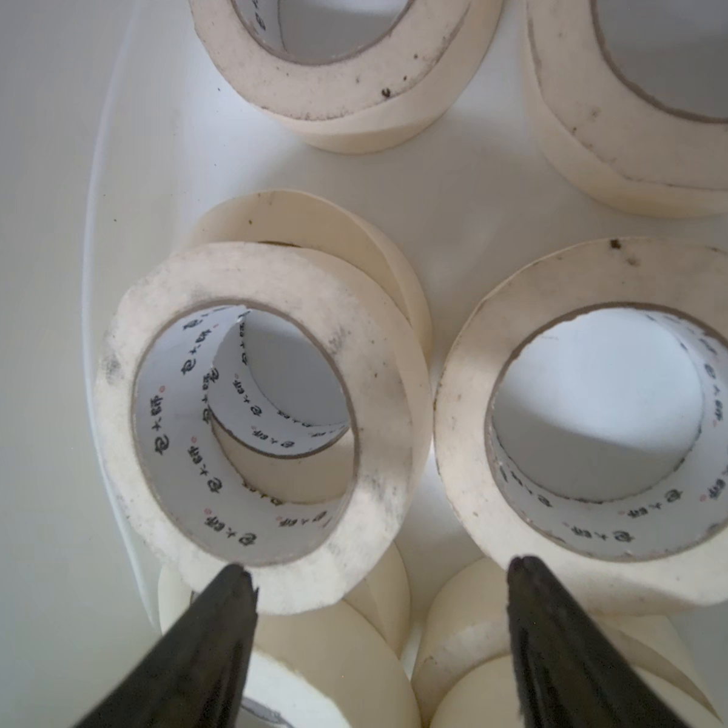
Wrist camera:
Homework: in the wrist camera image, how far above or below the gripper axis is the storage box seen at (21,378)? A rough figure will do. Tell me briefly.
Target offset 14 mm up.
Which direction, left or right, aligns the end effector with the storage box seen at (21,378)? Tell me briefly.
Left, judging by the image.
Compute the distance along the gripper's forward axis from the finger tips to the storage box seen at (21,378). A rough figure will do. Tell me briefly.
Looks like 68 mm.
